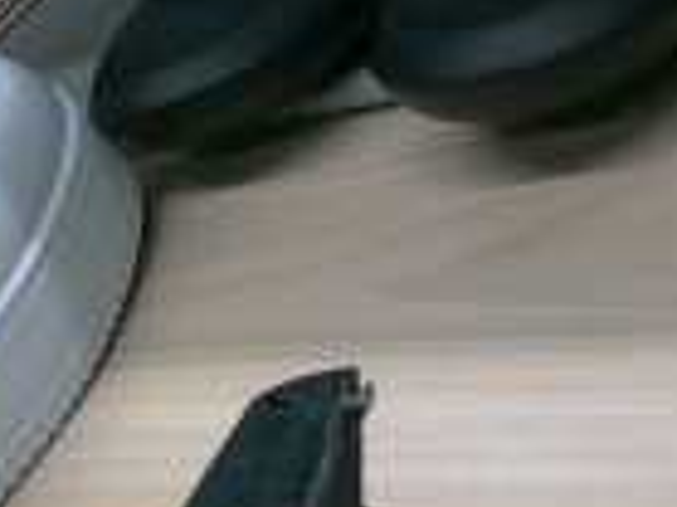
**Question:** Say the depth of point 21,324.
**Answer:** 10.2 in

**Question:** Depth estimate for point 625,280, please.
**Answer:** 7.9 in

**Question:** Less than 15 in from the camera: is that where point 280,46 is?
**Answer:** Yes

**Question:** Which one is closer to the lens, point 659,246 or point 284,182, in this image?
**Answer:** Point 659,246

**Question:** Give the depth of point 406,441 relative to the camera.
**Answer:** 7.8 in

